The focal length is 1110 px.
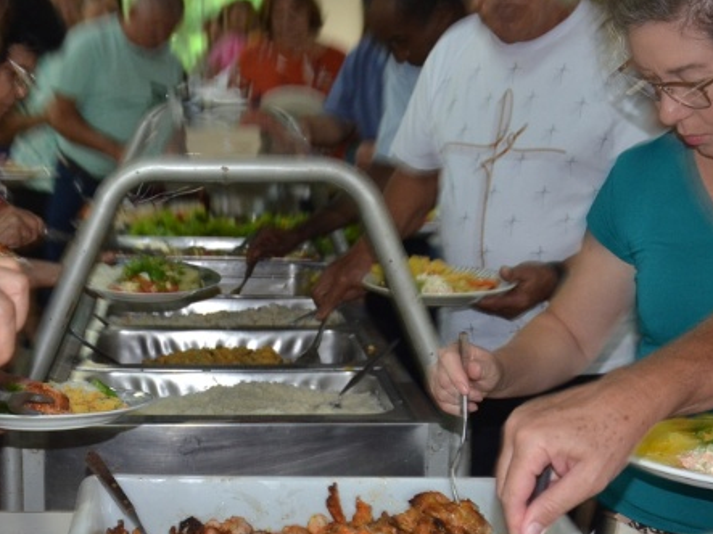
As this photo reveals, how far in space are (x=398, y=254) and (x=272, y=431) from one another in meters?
0.53

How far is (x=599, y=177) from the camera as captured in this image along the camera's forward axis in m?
2.90

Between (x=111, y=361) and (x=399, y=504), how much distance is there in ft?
4.17

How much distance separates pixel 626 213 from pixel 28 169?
3903 millimetres

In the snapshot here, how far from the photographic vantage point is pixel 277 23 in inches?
282

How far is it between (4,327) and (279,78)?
20.3 feet

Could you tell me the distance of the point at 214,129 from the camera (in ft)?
16.2

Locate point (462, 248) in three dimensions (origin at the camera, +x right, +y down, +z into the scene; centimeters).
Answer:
(29, -5, 313)

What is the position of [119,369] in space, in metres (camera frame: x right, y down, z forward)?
(-0.59, 0.25, 2.70)

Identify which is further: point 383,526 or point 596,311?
point 596,311

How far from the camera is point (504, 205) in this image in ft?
9.81

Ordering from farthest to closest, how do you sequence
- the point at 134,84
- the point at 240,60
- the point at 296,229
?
the point at 240,60 → the point at 134,84 → the point at 296,229

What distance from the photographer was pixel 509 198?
2.98 m

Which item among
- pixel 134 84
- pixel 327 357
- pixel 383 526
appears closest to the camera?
pixel 383 526

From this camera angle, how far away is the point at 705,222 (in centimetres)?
201

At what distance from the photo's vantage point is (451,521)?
168cm

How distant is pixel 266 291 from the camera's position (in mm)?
3896

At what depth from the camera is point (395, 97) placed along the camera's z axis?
4.86 m

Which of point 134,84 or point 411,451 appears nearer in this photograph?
point 411,451

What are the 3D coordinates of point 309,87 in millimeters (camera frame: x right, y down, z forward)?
(-306, -1144, 7155)

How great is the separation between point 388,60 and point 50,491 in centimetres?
350

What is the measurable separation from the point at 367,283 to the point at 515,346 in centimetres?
98

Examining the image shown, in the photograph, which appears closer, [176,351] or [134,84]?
[176,351]
